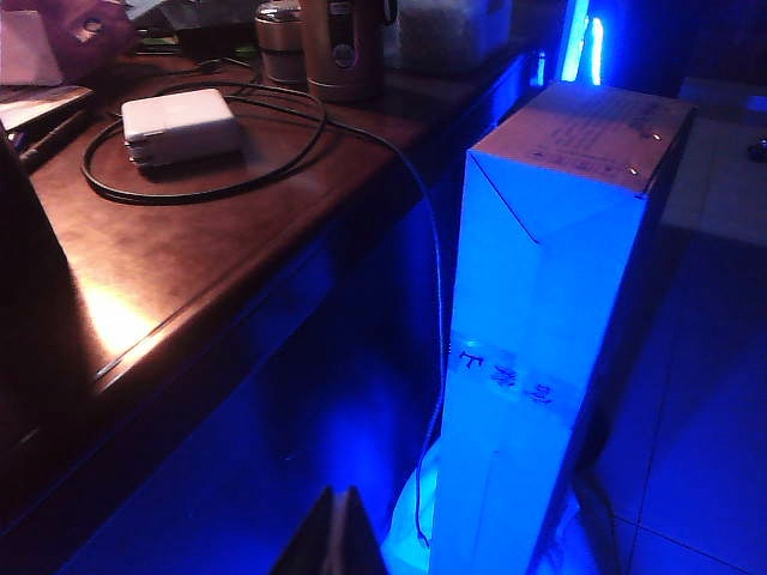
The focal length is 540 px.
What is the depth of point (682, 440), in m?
1.05
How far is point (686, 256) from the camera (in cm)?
151.9
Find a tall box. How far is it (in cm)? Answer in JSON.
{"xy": [563, 301], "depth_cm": 37.0}
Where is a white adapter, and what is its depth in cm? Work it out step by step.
Location: (181, 126)
Endpoints: (125, 140), (237, 117)
Size in the image = √((237 − 125)² + (140 − 117)²) = 114 px
True size ≈ 7.9 cm
Distance from the camera = focal length × true size / size in the image = 540 × 7.9 / 114 = 37.4 cm
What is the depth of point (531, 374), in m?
0.42
